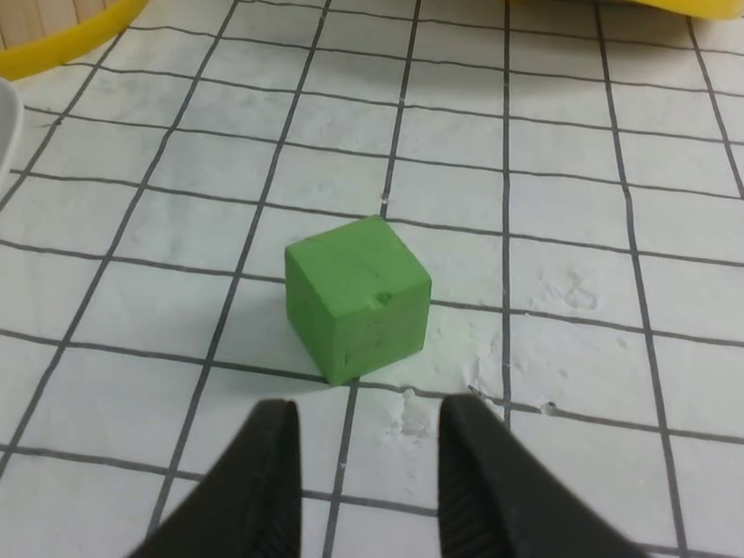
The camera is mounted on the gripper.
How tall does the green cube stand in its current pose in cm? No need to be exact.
4 centimetres.
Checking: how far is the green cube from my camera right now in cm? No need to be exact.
24 centimetres.
